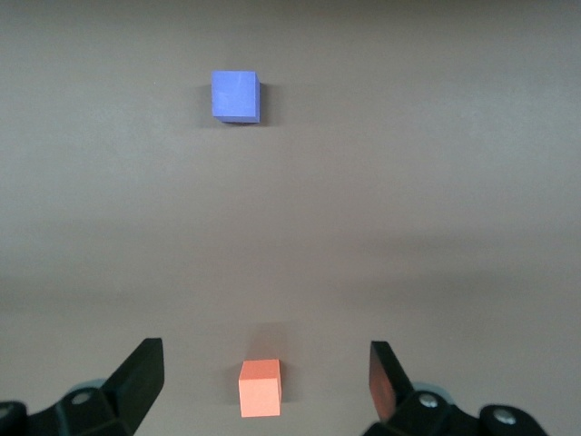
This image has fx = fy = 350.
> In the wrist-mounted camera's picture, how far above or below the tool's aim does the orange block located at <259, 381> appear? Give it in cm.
down 23.2
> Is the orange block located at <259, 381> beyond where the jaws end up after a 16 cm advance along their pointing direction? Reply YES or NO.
YES
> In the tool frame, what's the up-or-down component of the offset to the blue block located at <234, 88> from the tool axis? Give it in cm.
up 19.9
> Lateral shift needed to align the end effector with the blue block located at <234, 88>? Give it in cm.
left 6.4
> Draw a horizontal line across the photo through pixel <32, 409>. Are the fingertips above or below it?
above
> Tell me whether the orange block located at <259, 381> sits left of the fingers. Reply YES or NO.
YES
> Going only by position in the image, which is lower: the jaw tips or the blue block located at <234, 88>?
the jaw tips
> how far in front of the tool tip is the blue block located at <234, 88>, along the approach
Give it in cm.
33.5
